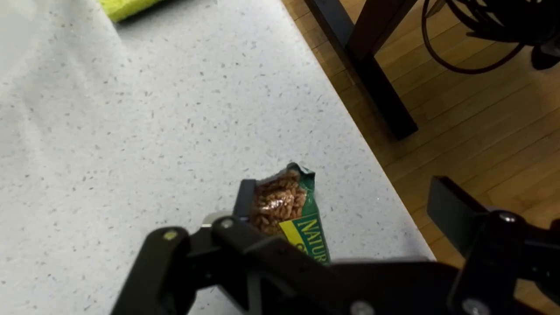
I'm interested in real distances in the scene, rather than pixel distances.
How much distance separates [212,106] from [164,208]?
78mm

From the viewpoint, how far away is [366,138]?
106.8 centimetres

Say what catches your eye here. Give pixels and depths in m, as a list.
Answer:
- packet (313, 232): 0.211 m

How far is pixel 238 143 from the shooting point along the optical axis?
0.734ft

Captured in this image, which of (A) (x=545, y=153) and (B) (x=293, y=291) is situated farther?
(A) (x=545, y=153)

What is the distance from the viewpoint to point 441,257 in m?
1.050

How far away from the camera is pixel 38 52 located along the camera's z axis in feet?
0.740

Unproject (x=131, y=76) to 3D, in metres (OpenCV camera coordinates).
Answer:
(-0.106, -0.058, 0.225)

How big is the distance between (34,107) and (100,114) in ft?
0.154

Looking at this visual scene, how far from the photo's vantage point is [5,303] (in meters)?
0.223

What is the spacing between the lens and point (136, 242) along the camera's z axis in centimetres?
22.3

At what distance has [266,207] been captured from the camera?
210 millimetres

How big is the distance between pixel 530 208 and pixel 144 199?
123.4 cm

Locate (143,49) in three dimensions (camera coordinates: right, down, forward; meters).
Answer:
(-0.098, -0.077, 0.226)

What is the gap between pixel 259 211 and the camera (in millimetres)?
208

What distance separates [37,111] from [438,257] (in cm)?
112.9

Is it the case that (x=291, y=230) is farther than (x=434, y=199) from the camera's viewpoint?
Yes
